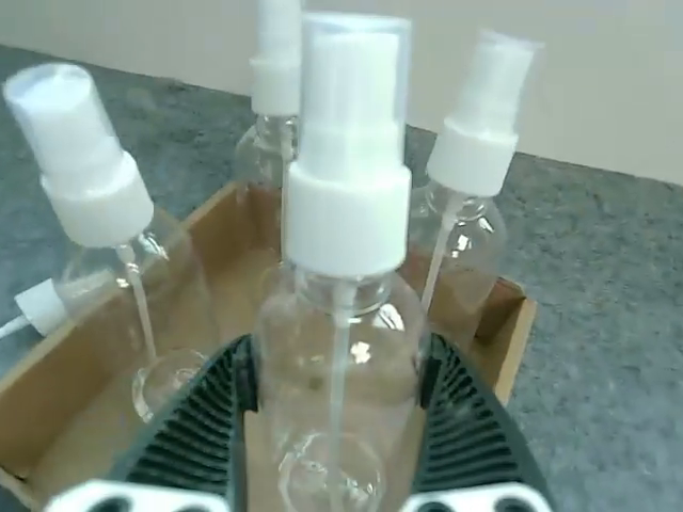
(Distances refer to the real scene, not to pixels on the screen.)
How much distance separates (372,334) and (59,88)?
8.7 cm

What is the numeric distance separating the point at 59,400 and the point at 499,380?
0.535ft

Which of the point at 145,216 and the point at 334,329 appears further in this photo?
the point at 145,216

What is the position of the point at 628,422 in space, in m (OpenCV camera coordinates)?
(0.118, 0.072, 0.208)

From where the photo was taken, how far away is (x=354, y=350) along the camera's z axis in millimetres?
96

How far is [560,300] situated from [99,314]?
0.695 feet

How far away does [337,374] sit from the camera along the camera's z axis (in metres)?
0.099

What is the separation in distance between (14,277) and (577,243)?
30.1 centimetres

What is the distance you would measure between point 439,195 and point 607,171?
0.232 metres

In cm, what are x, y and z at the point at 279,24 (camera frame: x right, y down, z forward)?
(-2.3, -7.2, 15.0)

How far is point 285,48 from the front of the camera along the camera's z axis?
15.2 centimetres

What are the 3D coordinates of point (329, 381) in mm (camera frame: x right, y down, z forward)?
(-5, 26, 101)

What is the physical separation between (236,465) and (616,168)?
32.6cm

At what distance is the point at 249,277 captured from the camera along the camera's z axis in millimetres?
248

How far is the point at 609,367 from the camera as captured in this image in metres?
0.226

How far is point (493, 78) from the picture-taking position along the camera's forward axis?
0.124m

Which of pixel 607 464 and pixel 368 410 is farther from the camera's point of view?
pixel 607 464

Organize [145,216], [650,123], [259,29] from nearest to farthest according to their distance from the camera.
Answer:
[145,216], [259,29], [650,123]

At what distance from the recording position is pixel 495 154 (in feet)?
0.439

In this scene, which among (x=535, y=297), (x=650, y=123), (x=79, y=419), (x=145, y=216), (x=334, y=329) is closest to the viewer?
(x=334, y=329)

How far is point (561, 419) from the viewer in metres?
0.207

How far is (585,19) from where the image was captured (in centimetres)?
27.2

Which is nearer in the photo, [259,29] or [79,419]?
[259,29]
